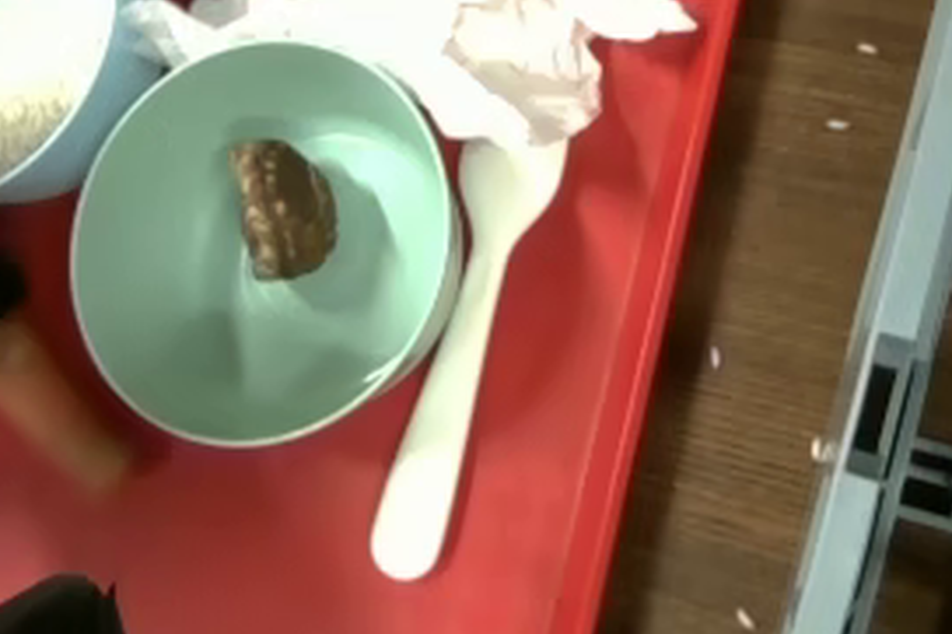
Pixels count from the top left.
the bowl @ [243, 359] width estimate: 11.3 cm.
